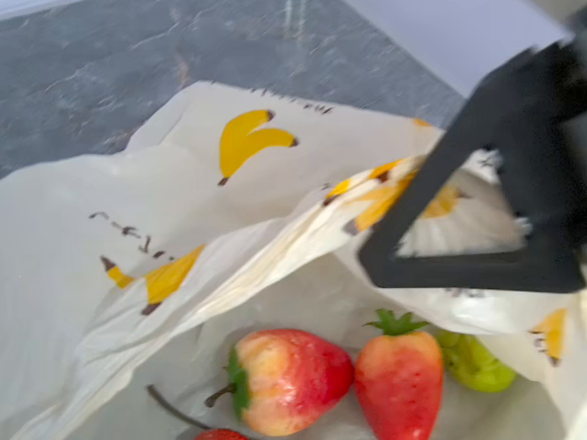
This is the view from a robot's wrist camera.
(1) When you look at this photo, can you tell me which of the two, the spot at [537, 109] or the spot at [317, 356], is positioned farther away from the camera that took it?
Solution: the spot at [317, 356]
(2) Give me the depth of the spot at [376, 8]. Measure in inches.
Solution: 24 inches
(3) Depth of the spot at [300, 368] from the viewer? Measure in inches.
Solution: 10 inches
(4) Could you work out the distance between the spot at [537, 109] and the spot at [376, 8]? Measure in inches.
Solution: 22 inches
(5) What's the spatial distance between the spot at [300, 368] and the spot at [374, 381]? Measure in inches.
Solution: 2 inches
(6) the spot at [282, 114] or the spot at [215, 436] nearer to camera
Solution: the spot at [215, 436]
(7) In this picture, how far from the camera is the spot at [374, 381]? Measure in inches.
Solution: 11 inches
